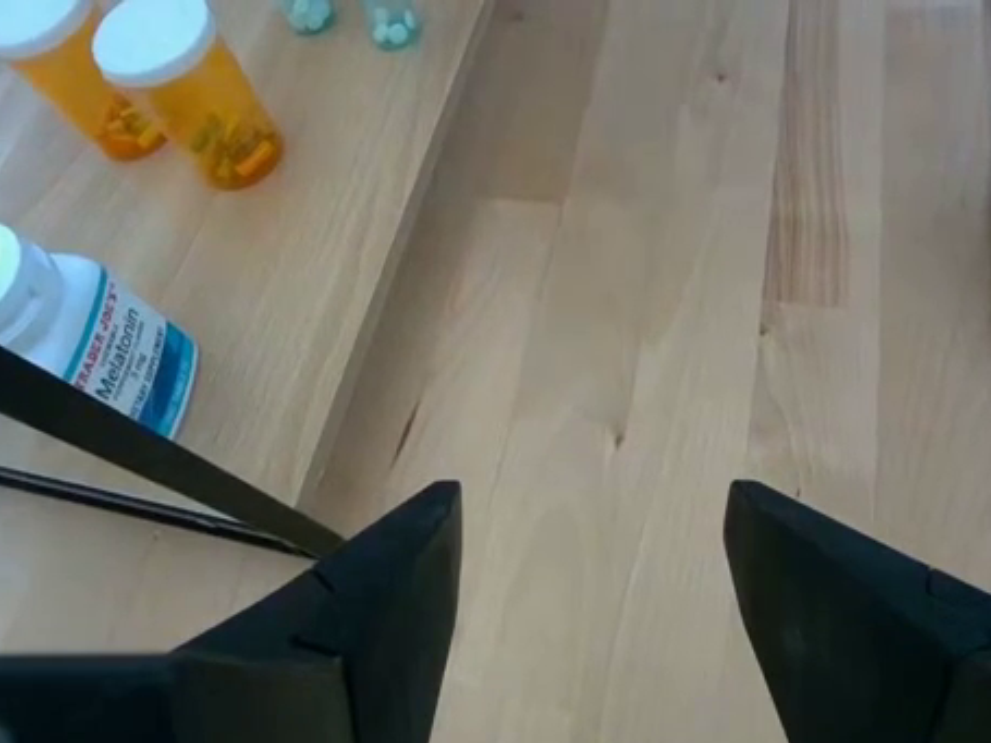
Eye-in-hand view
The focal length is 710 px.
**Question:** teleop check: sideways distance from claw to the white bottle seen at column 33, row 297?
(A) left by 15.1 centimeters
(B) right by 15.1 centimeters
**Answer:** A

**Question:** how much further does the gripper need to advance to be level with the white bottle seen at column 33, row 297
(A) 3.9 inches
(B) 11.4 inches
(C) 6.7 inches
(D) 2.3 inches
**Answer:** A

